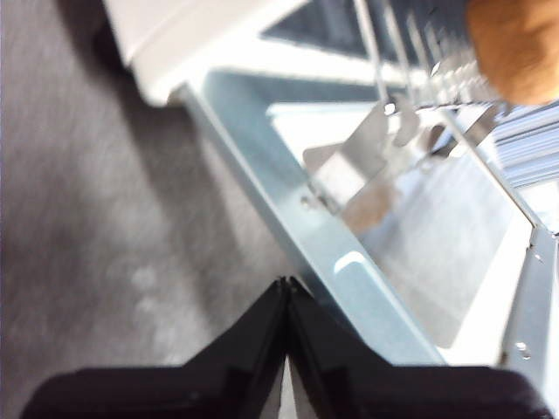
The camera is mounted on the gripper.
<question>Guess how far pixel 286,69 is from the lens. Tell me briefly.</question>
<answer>That's 0.205 m.</answer>
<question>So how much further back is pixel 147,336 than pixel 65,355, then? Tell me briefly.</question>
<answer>Roughly 0.023 m.</answer>
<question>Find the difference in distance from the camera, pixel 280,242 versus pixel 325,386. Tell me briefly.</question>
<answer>The gap is 0.062 m.</answer>
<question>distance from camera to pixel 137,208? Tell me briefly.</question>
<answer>Depth: 0.164 m.</answer>
